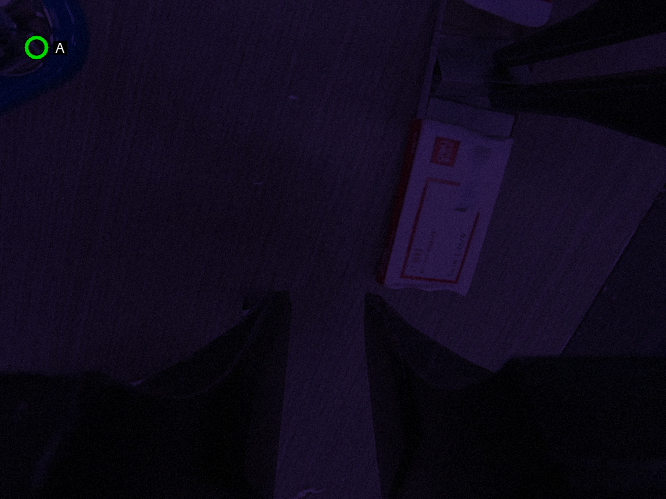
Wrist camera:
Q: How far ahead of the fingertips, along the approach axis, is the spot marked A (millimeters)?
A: 48
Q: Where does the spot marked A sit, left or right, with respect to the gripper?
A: left
